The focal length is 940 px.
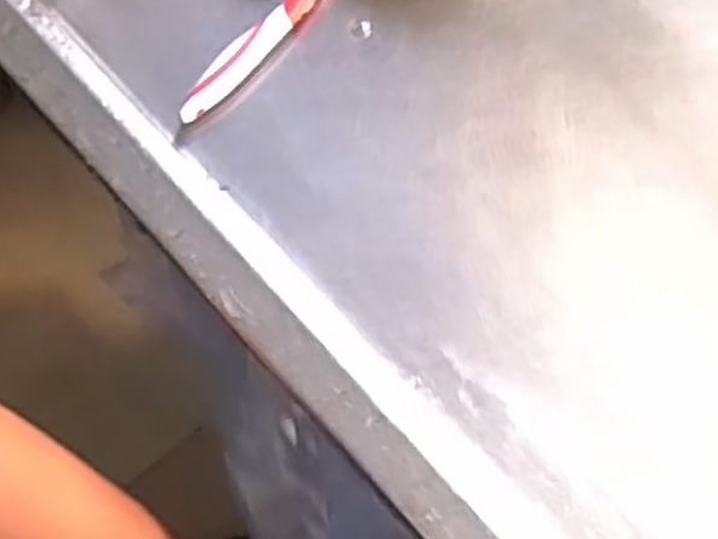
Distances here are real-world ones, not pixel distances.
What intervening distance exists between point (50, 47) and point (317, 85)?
0.135 metres

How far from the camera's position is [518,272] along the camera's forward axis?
42.8cm

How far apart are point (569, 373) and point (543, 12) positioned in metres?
0.182

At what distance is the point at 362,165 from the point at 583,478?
0.173 meters

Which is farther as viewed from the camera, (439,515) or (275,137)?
(275,137)

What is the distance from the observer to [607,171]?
1.446 ft

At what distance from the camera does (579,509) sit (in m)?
0.398

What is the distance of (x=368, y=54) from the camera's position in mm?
467

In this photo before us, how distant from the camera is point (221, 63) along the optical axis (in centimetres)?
45.3

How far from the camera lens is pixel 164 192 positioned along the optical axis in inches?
17.38

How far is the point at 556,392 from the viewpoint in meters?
0.414

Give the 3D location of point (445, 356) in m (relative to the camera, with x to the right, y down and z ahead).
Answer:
(0.039, 0.038, 0.419)

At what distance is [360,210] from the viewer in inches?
17.34

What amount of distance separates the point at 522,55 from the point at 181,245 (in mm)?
191

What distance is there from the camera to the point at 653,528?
39.5cm

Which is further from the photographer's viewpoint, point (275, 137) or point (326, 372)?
point (275, 137)

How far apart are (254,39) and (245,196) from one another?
0.080m

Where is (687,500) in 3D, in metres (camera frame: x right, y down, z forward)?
(0.139, 0.097, 0.400)

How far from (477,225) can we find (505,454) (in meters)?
0.104

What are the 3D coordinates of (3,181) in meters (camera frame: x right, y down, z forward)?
(-0.480, -0.121, 1.282)
